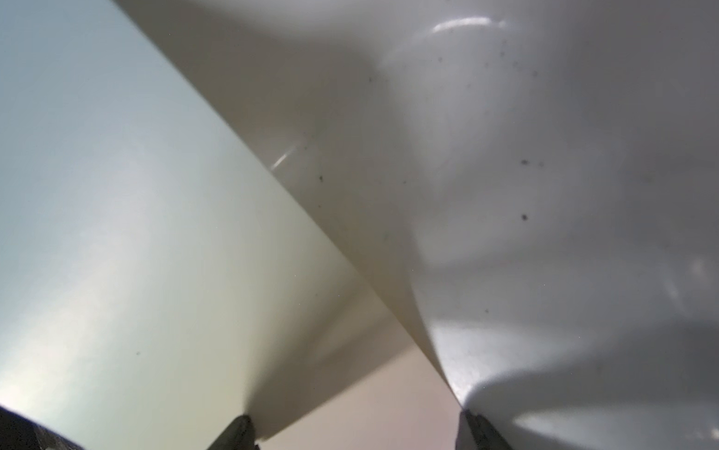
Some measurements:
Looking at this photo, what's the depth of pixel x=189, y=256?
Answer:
I'd estimate 69 mm.
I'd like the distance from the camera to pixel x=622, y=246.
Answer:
I'd estimate 67 mm.
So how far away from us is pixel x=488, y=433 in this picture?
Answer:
I'd say 79 mm.
